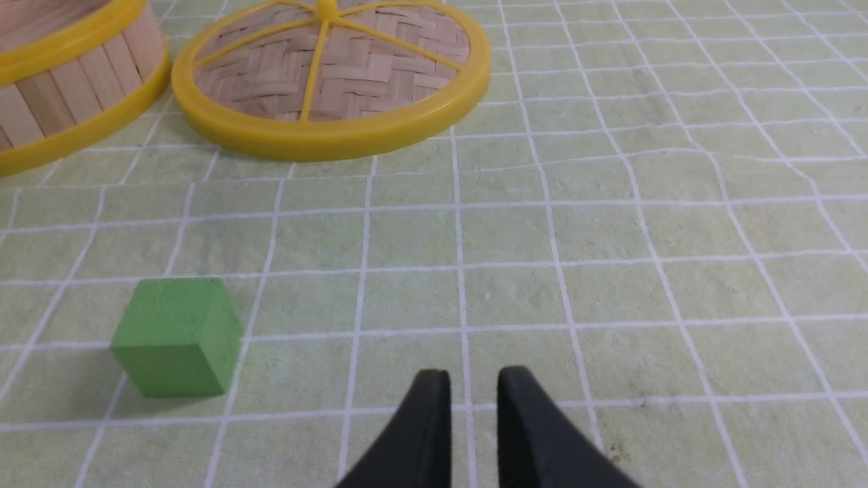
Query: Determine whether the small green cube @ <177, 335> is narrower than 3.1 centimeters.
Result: no
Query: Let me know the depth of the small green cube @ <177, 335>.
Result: approximately 23.1 centimeters
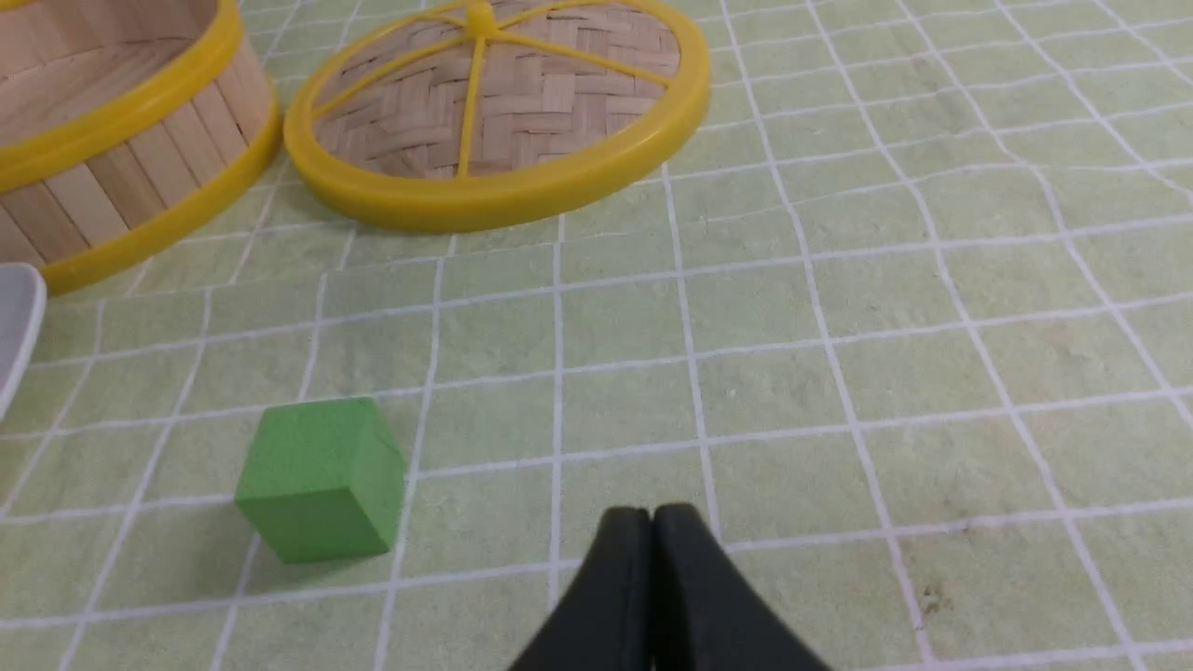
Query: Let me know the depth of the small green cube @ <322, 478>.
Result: approximately 23.8 centimeters
